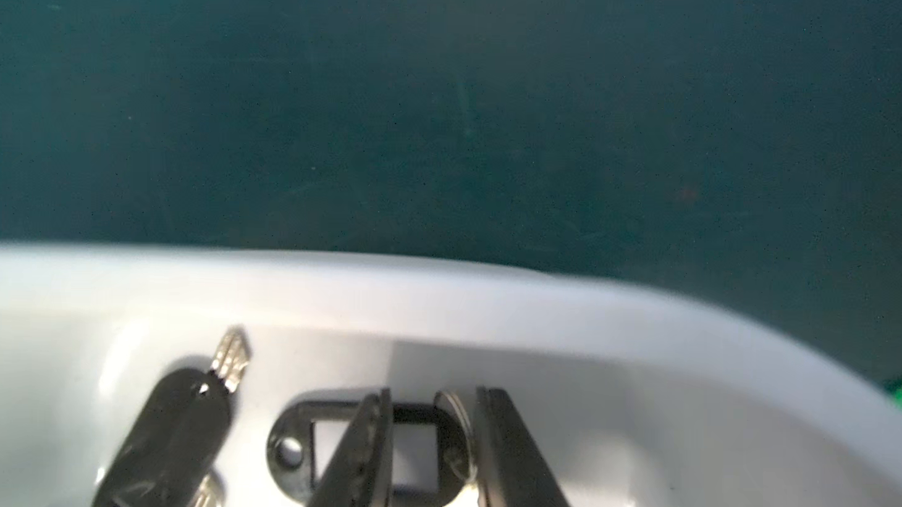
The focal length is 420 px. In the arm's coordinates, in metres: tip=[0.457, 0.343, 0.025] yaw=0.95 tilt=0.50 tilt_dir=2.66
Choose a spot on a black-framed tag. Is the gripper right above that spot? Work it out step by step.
Black-framed tag: pixel (302, 423)
Spot straight below the gripper: (427, 429)
Error right in the picture ≈ -0.029 m
Error up in the picture ≈ 0.000 m
Picture right, in the arm's axes = (cos(yaw), sin(yaw)) = (cos(0.95), sin(0.95)) = (0.582, 0.813)
Picture up, in the arm's axes = (-sin(yaw), cos(yaw)) = (-0.813, 0.582)
Move = error right × picture right + error up × picture up = -0.029 × (0.582, 0.813) + 0.000 × (-0.813, 0.582) = (-0.017, -0.024) m
Goal = tip + move = (0.457, 0.343) + (-0.017, -0.024) = (0.440, 0.319) m
Length of the move = √((-0.017)² + (-0.024)²) = 0.029 m
Lined up (within 0.02 m)? 0.029 ≥ 0.02, so no
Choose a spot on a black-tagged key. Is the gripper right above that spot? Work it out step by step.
Black-tagged key: pixel (168, 452)
Spot straight below the gripper: (427, 429)
Error right in the picture ≈ -0.060 m
Error up in the picture ≈ -0.004 m
Picture right, in the arm's axes = (cos(yaw), sin(yaw)) = (cos(0.95), sin(0.95)) = (0.582, 0.813)
Picture up, in the arm's axes = (-sin(yaw), cos(yaw)) = (-0.813, 0.582)
Move = error right × picture right + error up × picture up = -0.060 × (0.582, 0.813) + (-0.004) × (-0.813, 0.582) = (-0.032, -0.051) m
Goal = tip + move = (0.457, 0.343) + (-0.032, -0.051) = (0.425, 0.292) m
Length of the move = √((-0.032)² + (-0.051)²) = 0.060 m
Lined up (within 0.02 m)? 0.060 ≥ 0.02, so no
